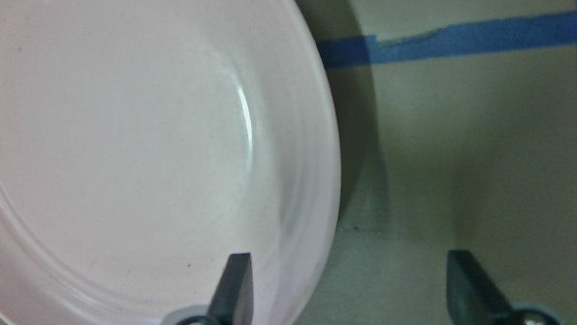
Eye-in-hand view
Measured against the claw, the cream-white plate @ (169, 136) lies left.
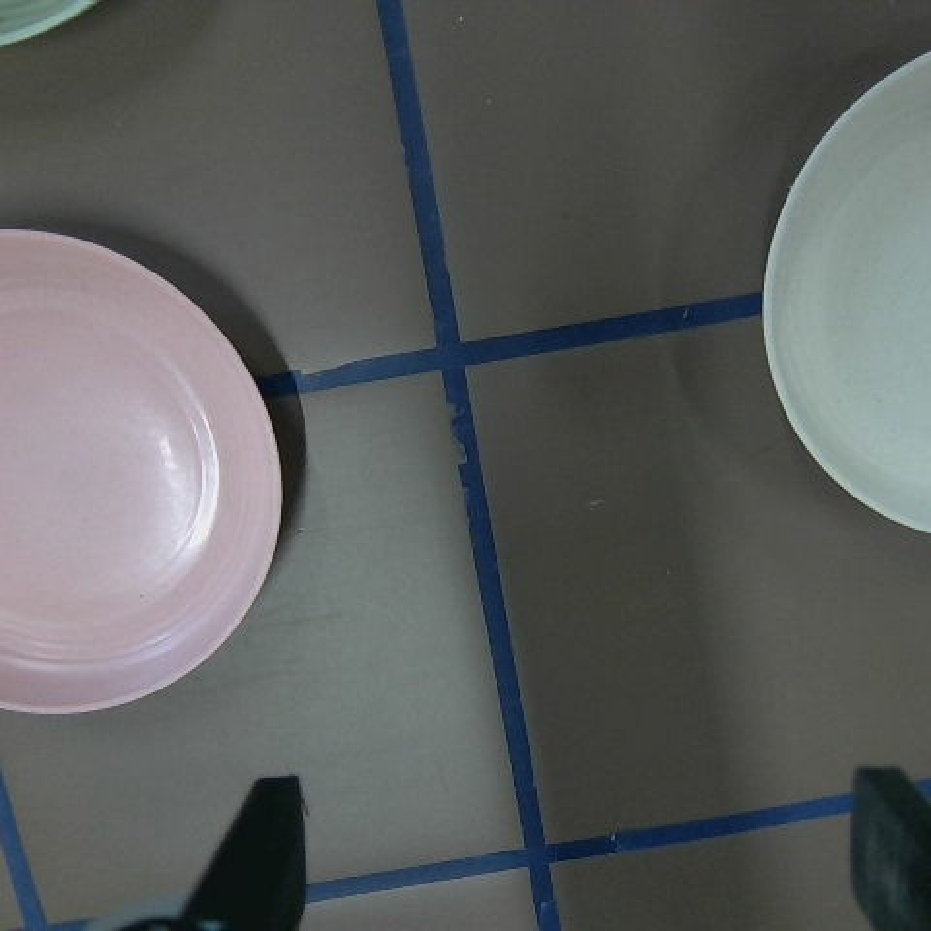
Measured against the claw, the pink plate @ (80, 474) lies left.
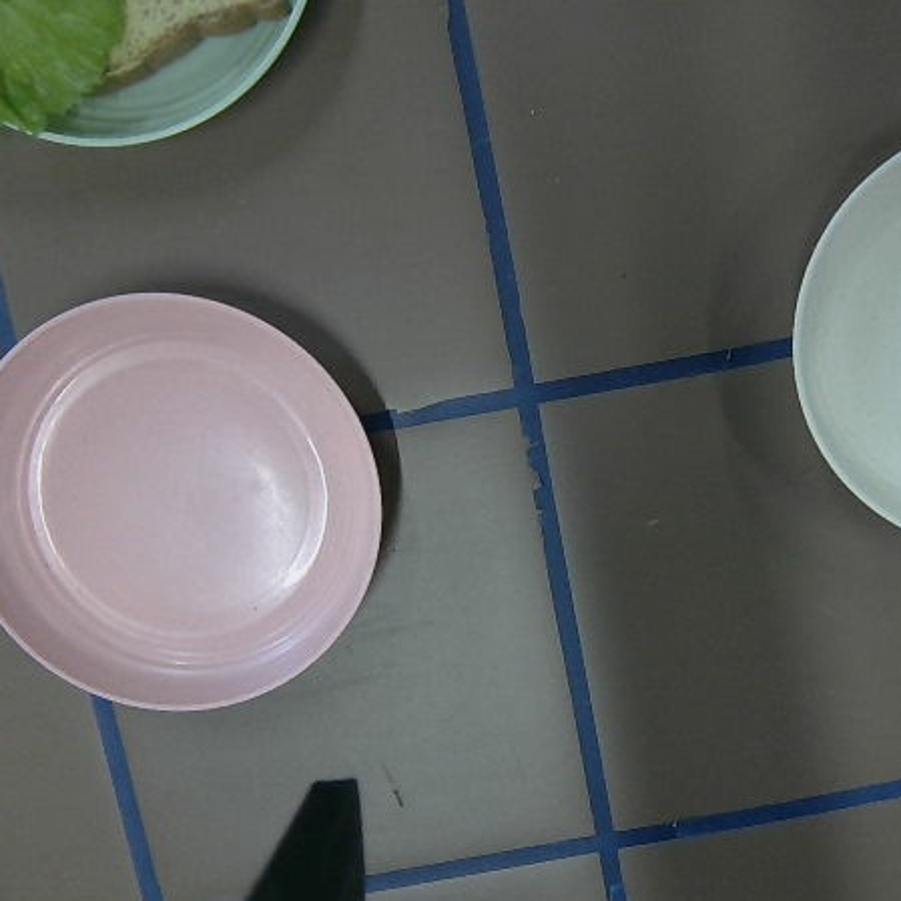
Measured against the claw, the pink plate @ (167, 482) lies left.
